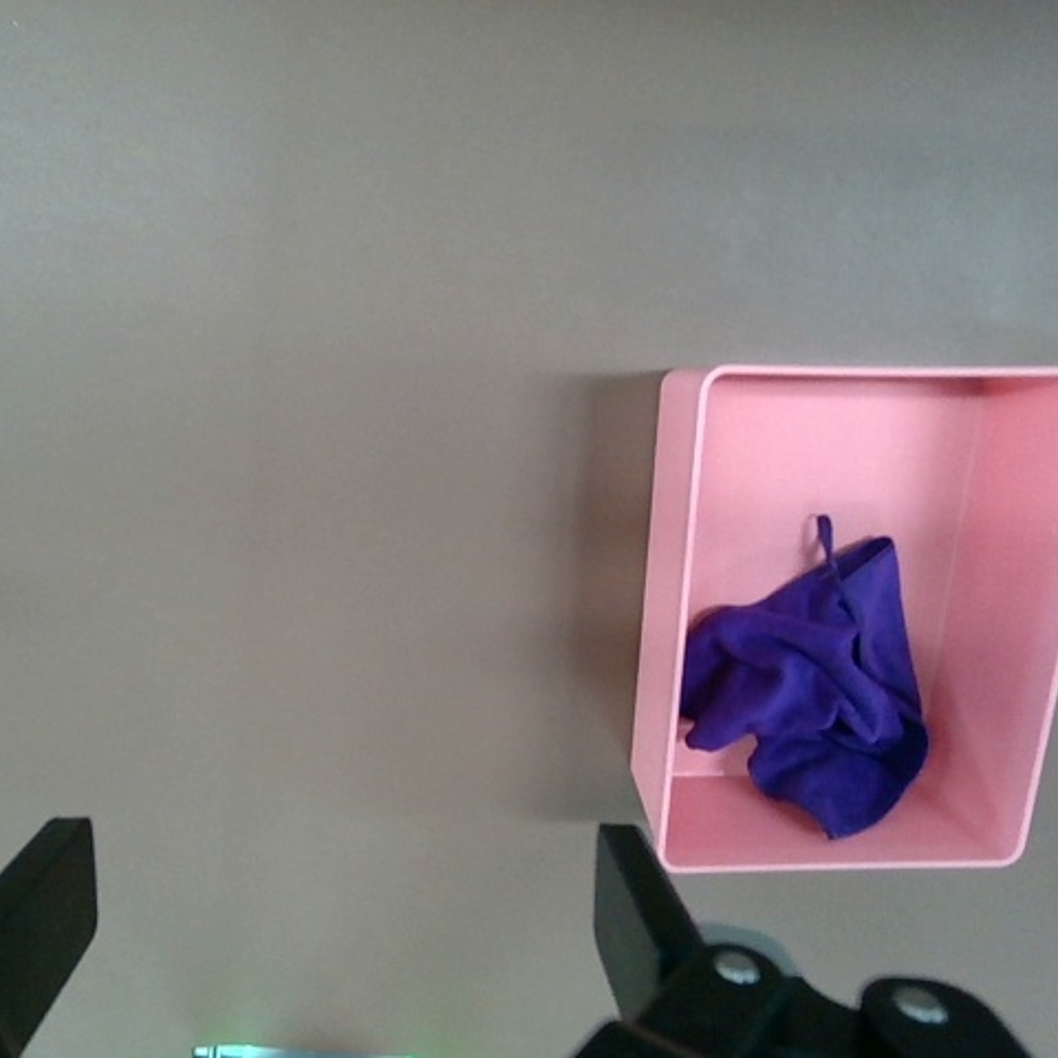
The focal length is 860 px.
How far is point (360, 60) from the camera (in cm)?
51.2
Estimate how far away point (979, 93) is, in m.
0.526
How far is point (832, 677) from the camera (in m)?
0.583
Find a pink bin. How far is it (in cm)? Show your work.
Pixel: (975, 468)
Edge pixels: (869, 866), (873, 368)
Size in the image = √((873 − 869)² + (866 − 368)²) = 498 px
Physical size ≈ 32.9 cm
Depth = focal length × physical size / size in the image = 860 × 32.9 / 498 = 56.8 cm
